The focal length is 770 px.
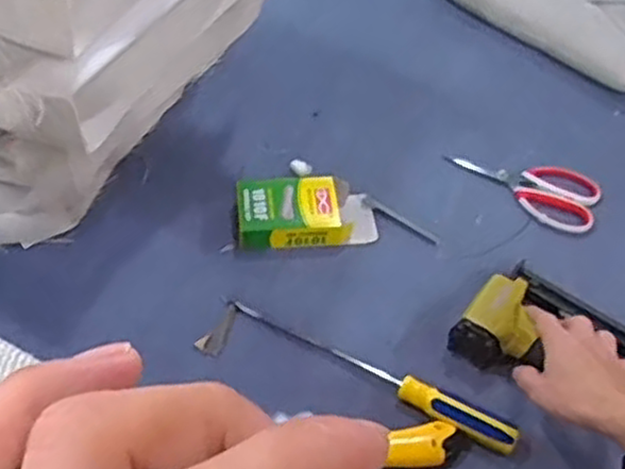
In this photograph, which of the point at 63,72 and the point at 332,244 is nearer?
the point at 63,72

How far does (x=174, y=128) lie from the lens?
948mm

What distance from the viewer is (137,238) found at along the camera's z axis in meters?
0.835

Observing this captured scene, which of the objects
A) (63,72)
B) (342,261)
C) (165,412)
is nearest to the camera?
(165,412)

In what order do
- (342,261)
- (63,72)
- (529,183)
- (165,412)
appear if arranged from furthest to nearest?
(529,183) → (342,261) → (63,72) → (165,412)

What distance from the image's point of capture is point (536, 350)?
2.290ft

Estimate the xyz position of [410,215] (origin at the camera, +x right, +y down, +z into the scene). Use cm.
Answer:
(11.6, -2.3, 90.4)

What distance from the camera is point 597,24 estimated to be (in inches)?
44.01

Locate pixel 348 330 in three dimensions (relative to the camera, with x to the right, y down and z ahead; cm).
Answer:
(3.6, 9.7, 78.4)

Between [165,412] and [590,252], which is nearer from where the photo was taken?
[165,412]

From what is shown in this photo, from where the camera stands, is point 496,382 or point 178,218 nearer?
point 496,382

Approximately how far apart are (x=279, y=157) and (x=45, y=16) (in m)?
0.438

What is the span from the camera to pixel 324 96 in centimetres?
100.2

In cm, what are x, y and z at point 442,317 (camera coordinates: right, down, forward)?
(13.6, 8.7, 80.6)

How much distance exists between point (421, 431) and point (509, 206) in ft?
1.090

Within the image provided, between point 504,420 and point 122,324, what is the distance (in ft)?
1.250

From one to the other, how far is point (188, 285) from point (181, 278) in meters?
0.013

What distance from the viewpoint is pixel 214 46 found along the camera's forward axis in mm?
787

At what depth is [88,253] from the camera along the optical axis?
0.813m

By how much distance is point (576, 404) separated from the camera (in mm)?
615

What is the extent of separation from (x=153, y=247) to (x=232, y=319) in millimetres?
125

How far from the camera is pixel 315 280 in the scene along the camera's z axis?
2.694 ft

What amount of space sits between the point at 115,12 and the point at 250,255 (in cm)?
30.9
